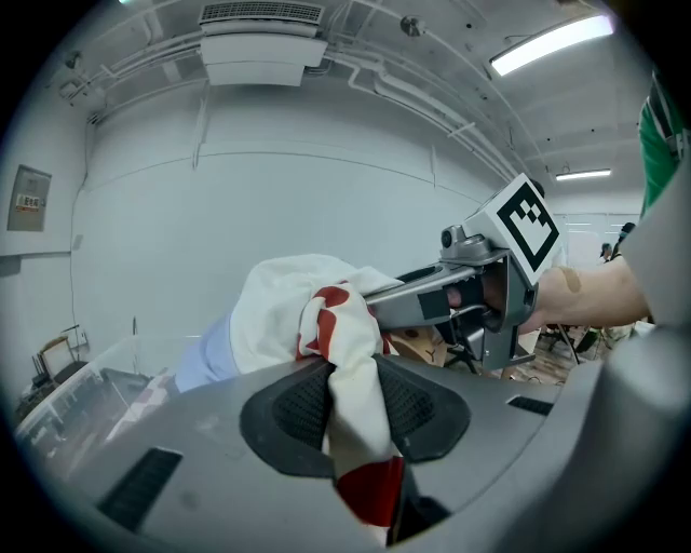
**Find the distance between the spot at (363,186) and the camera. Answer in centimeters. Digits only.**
149.5

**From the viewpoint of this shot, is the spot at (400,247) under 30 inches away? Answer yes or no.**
no

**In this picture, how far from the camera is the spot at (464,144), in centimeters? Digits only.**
154.1

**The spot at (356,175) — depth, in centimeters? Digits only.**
145.8

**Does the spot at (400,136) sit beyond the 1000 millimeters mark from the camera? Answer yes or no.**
yes

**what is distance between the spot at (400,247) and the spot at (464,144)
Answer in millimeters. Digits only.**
1766

